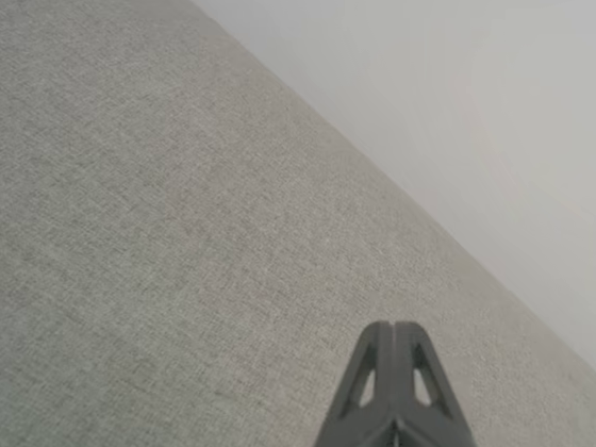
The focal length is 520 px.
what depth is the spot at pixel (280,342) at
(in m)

0.243

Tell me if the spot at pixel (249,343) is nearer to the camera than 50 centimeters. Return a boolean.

true

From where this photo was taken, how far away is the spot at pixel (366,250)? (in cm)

33.8

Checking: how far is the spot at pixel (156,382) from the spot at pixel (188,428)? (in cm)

2.0

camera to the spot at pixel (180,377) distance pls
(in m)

0.206

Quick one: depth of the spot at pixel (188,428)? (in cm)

19.4

